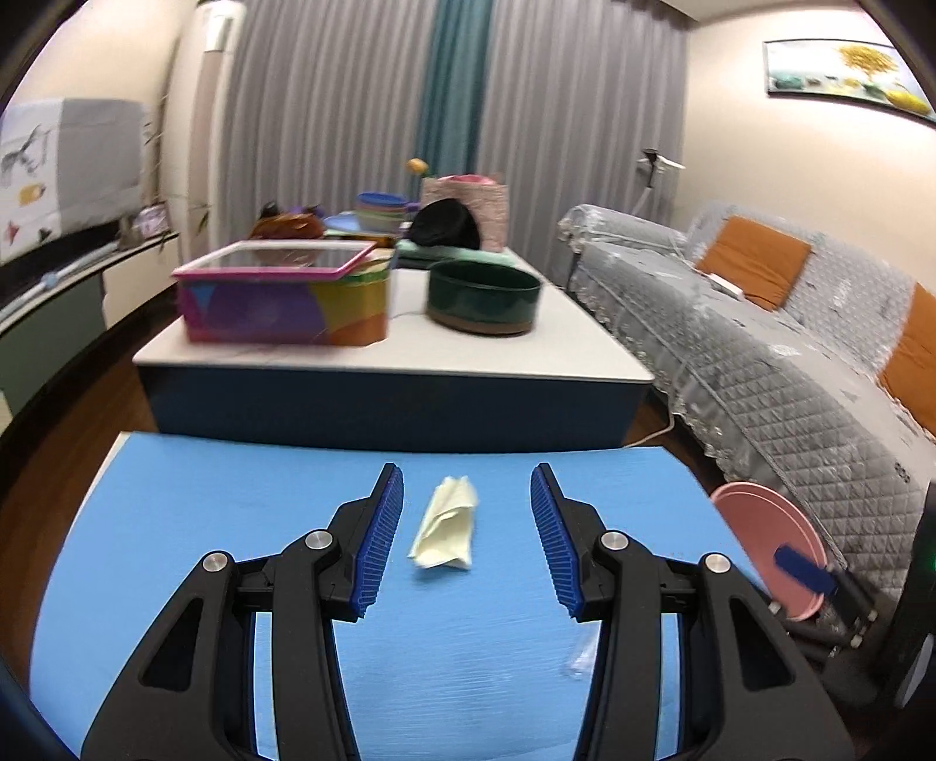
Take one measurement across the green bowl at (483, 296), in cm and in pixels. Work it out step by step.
True size ~ 12.8 cm
Opposite edges: (427, 292), (537, 304)
Size in pixels = sqrt((537 - 427)**2 + (304 - 292)**2) = 111 px
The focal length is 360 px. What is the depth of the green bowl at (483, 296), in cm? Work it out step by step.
Depth = focal length * true size / size in pixels = 360 * 12.8 / 111 = 41.5 cm
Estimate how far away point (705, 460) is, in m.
0.868
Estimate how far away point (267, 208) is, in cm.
37.3
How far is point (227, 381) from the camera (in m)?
0.297
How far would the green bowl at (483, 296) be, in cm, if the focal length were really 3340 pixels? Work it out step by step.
Depth = focal length * true size / size in pixels = 3340 * 12.8 / 111 = 385.2 cm
